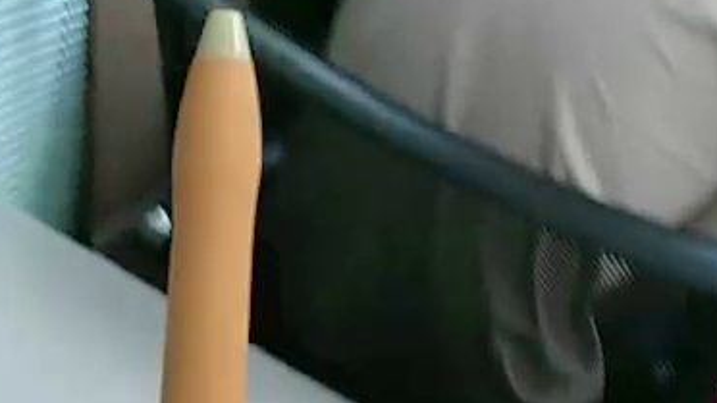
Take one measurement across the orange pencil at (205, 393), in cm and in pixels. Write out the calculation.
Physical span ≈ 1.3 cm
Endpoints: (161, 391), (246, 395)
Apparent span = sqrt((246 - 161)^2 + (395 - 391)^2) = 85 px
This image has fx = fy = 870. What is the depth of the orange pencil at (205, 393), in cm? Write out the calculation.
Depth = focal length * physical span / apparent span = 870 * 1.3 / 85 = 13.3 cm
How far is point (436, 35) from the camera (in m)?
0.57
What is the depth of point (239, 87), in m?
0.13
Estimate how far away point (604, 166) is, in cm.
55.3
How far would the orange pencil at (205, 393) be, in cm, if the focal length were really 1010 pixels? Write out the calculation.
Depth = focal length * physical span / apparent span = 1010 * 1.3 / 85 = 15.4 cm
